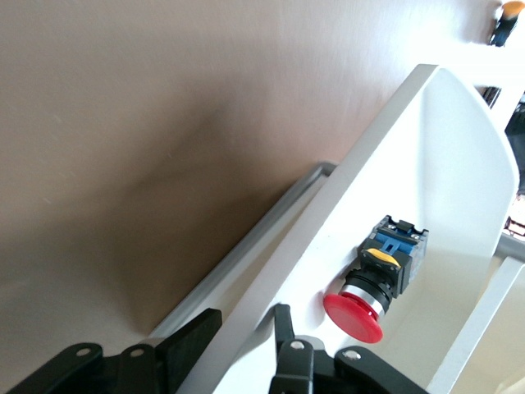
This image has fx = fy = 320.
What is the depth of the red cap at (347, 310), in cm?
18.4
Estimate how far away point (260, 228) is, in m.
0.353
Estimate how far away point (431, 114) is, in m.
0.215
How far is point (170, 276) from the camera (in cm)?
30.0
